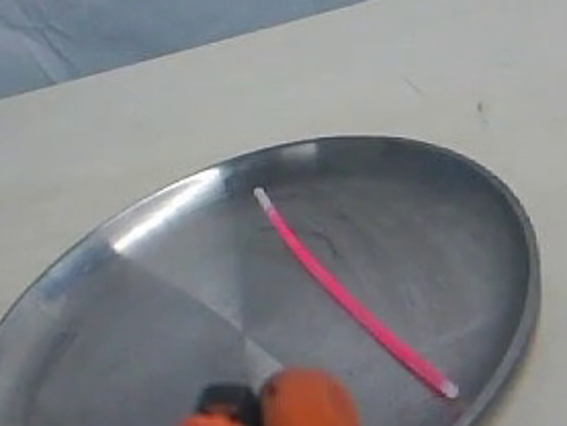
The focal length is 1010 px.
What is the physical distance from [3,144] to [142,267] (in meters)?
0.25

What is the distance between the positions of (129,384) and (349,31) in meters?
0.30

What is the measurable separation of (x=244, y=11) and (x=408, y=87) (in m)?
0.30

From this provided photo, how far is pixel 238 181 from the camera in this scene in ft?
1.70

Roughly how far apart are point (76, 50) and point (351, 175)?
0.46m

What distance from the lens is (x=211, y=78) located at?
2.158 feet

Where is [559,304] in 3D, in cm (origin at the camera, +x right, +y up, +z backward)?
(10.3, -3.4, -38.3)

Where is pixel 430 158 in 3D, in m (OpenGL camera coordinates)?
(0.067, 0.025, -0.458)

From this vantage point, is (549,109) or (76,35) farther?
(76,35)

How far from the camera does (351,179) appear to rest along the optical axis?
1.595 feet

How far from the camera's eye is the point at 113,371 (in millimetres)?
443

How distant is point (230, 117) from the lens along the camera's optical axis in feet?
1.98

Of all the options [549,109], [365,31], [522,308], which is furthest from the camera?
[365,31]

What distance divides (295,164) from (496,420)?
196mm

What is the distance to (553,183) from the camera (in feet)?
1.44

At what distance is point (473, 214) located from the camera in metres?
0.43

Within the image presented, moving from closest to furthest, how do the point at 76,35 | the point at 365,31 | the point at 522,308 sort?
the point at 522,308
the point at 365,31
the point at 76,35

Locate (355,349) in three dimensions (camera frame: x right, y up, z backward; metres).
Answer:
(0.028, -0.054, -0.400)

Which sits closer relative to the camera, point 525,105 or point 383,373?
point 383,373

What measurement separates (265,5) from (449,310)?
18.40 inches

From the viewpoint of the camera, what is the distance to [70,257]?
1.657 feet

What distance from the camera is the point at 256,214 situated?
50.0cm
